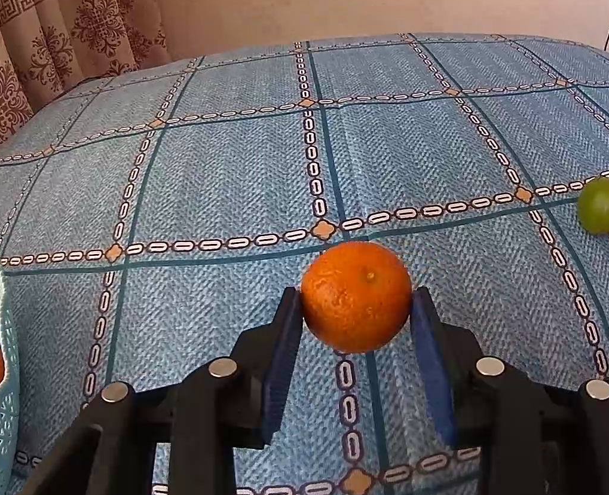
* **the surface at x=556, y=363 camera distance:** 5.4 inches.
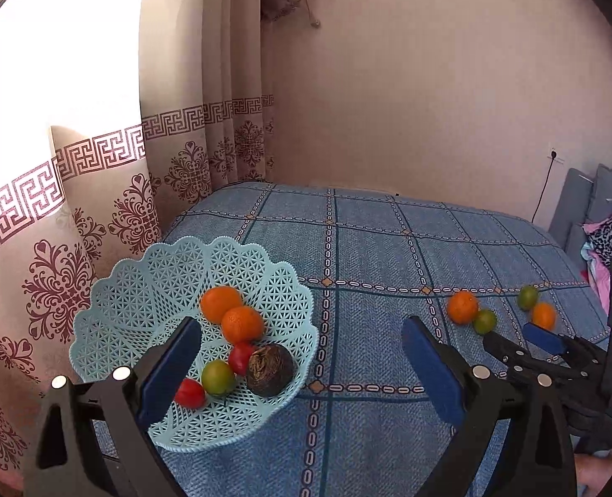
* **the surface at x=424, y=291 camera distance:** 11.6 inches.
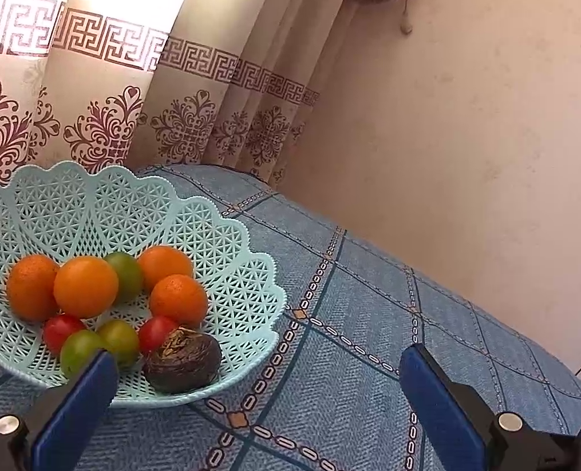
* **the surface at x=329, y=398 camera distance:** 9.2 inches.
